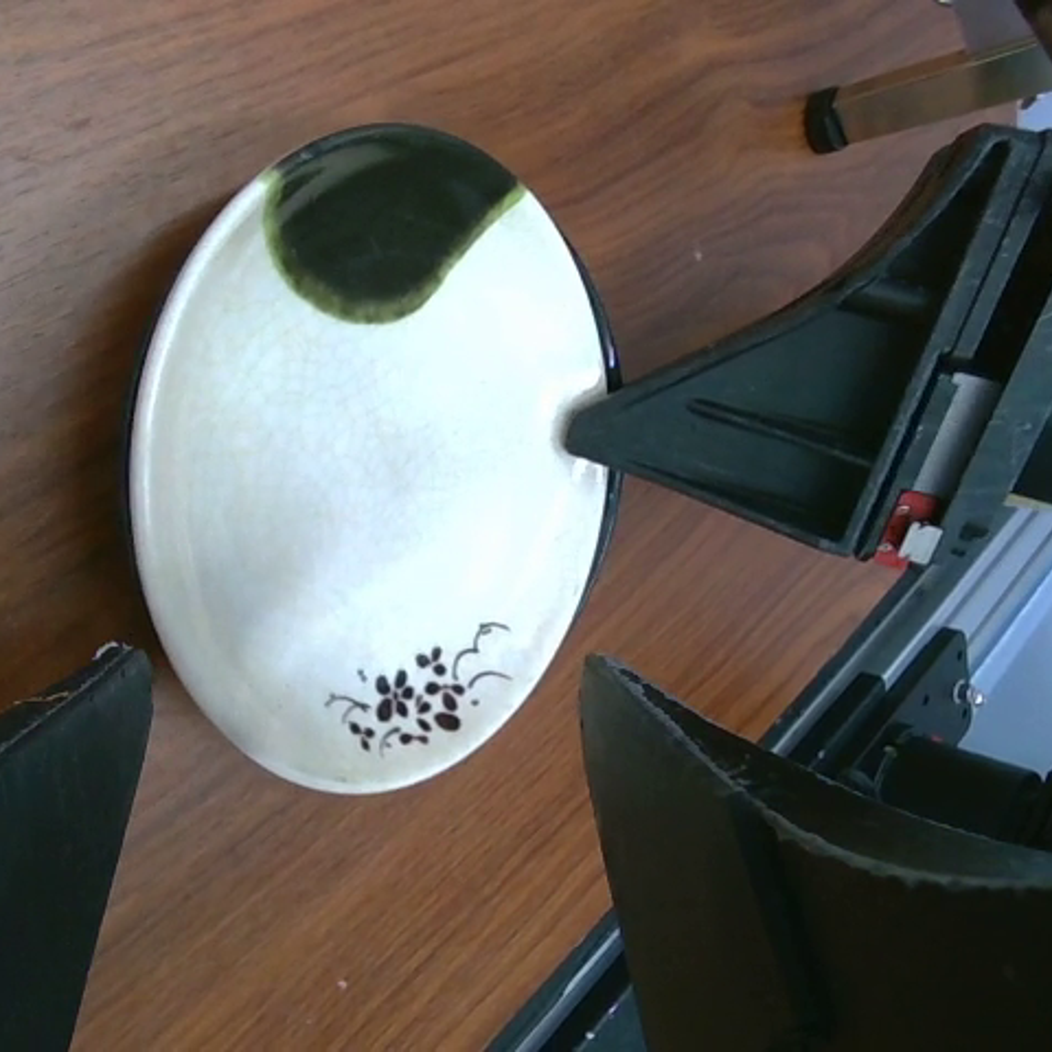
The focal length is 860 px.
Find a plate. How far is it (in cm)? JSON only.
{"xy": [369, 527], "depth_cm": 21.1}
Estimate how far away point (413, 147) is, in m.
0.19
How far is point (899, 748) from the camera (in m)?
0.41
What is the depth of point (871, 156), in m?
0.35
